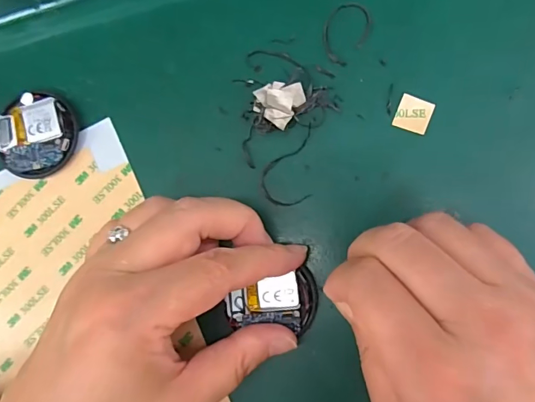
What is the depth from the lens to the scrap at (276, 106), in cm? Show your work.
Edges: (253, 103), (306, 103)
True size across the view ≈ 2.4 cm
Apparent size = 306 − 253 = 53 px
Focal length ≈ 430 px
Distance from the camera = focal length × true size ÷ apparent size = 430 × 2.4 ÷ 53 = 19.5 cm
